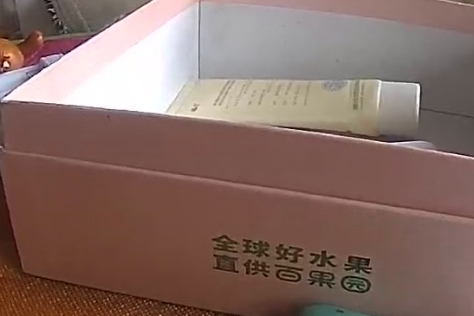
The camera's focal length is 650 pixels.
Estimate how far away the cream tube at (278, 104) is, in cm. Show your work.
Physical size ≈ 13.0 cm
Edge pixels: (173, 102), (419, 109)
Apparent size = sqrt((419 - 173)^2 + (109 - 102)^2) = 246 px
Depth = focal length * physical size / apparent size = 650 * 13.0 / 246 = 34.3 cm
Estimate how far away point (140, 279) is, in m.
0.210
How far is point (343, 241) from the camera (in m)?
0.188
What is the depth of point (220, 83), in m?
0.344
